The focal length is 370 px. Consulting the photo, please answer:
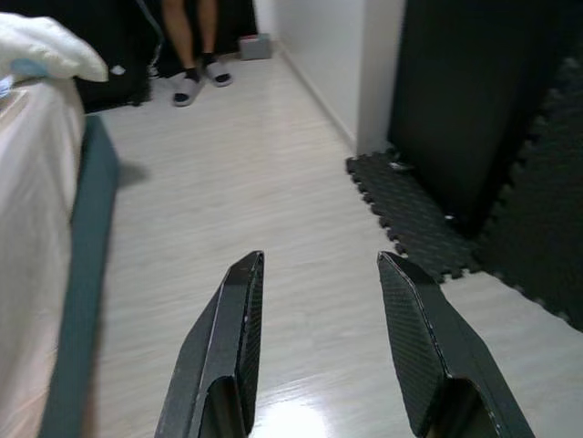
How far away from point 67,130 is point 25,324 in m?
0.537

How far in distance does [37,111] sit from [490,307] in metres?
1.202

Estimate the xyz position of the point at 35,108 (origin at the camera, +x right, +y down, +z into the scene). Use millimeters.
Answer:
(-622, -263, 897)

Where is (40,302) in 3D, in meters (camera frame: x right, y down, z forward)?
(-0.484, 0.165, 0.715)

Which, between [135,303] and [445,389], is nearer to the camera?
[445,389]

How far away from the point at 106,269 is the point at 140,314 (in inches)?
8.58

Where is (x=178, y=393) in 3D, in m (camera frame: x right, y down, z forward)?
(-0.020, 0.031, 0.065)

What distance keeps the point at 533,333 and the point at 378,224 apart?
464 mm

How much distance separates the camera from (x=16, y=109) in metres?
0.863

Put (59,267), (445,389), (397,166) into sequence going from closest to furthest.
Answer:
1. (445,389)
2. (59,267)
3. (397,166)

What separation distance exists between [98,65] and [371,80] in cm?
78.2

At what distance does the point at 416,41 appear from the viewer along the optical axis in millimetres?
972

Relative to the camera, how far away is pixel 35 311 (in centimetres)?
69.8

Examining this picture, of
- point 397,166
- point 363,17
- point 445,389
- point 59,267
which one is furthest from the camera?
point 397,166

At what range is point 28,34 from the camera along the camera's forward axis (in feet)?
2.994

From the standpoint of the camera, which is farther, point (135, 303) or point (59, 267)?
point (135, 303)

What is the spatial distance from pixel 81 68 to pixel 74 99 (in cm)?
11.8

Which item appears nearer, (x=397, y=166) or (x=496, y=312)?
(x=496, y=312)

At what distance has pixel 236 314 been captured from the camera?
79 millimetres

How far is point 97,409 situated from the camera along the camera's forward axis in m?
0.820

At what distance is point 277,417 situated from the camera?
2.514 ft

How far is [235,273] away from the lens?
3.72 inches

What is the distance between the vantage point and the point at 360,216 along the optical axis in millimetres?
1143
